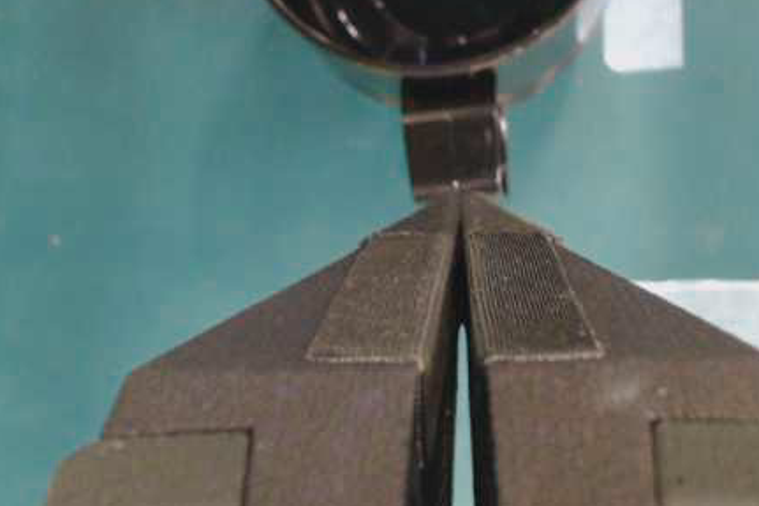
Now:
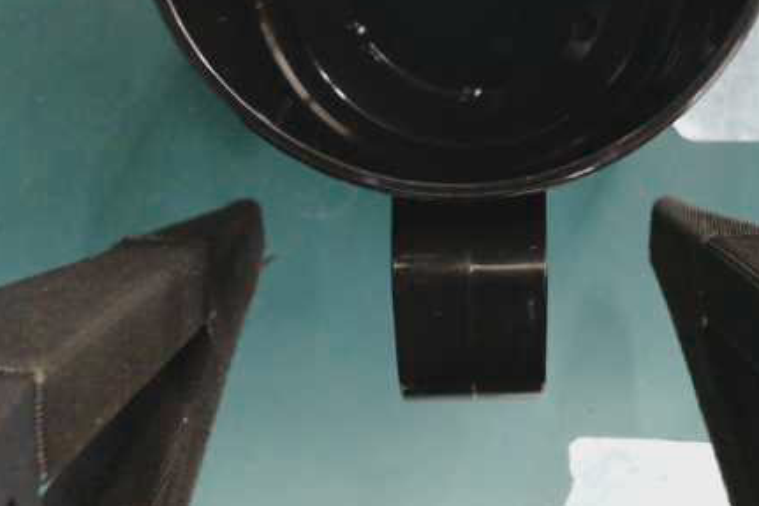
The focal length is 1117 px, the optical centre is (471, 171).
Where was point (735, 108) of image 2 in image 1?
[648, 45]
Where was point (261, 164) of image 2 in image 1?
[314, 108]
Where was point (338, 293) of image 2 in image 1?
[373, 196]
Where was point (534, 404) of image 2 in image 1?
hidden
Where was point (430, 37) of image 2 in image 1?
[427, 7]
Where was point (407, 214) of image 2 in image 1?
[409, 92]
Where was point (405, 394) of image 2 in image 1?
[413, 200]
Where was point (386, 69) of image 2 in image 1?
[397, 29]
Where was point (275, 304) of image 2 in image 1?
[328, 206]
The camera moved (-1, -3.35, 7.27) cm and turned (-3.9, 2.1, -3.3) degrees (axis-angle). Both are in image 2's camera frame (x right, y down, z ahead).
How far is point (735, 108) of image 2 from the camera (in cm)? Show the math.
Match in image 1: (648, 45)
Lens distortion: small
Corrected for the turn = (648, 45) rotated by (3.9, -2.1, 3.3) degrees = (617, -22)
Shift in y = -22 - 108 = -130 px
Pixels from centre = -22 - 171 = -193 px
Depth = (focal length × move down - pixels from centre × move ahead) / shift = (1117 × (-3.35) - (-193) × 7.27) / (-130) = (-3741.95 - (-1403.11)) / (-130) = -2338.84 / (-130) = 18.0 cm
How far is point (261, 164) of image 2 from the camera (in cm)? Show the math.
Match in image 1: (314, 108)
Lens distortion: small
Corrected for the turn = (314, 108) rotated by (3.9, -2.1, 3.3) degrees = (277, 20)
Shift in y = 20 - 164 = -144 px
Pixels from centre = 20 - 171 = -151 px
Depth = (focal length × move down - pixels from centre × move ahead) / shift = (1117 × (-3.35) - (-151) × 7.27) / (-144) = (-3741.95 - (-1097.77)) / (-144) = -2644.18 / (-144) = 18.4 cm
